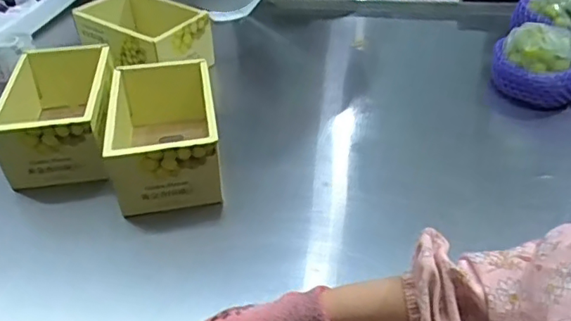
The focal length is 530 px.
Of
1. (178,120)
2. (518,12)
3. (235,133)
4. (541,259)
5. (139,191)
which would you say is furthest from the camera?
(235,133)

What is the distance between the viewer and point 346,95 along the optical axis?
1.48m

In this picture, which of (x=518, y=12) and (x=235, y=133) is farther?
(x=235, y=133)

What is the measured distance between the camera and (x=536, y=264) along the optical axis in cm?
33.0

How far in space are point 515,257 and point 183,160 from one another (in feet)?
1.46

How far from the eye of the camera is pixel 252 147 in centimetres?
152.4

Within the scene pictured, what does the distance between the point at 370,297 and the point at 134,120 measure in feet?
2.07

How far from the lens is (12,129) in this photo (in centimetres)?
71.9

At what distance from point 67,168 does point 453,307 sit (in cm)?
61.3

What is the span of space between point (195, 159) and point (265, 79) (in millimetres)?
783

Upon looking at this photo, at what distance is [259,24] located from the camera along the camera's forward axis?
4.362 ft

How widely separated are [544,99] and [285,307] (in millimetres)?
722

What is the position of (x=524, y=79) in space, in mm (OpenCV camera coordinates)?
(401, -136, 886)

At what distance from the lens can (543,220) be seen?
733 mm

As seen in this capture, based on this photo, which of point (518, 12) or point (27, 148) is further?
point (518, 12)

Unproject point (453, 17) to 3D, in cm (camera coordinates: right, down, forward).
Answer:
(36.9, -31.5, 116.3)

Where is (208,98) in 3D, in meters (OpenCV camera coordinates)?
(-0.113, -0.090, 0.777)

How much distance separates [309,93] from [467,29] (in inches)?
18.81

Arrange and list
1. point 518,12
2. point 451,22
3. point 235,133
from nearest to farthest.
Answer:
point 518,12, point 451,22, point 235,133

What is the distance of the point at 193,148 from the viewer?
2.217 feet

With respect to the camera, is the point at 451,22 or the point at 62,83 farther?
the point at 451,22

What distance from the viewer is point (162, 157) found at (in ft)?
2.22

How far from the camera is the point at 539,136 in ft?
2.78
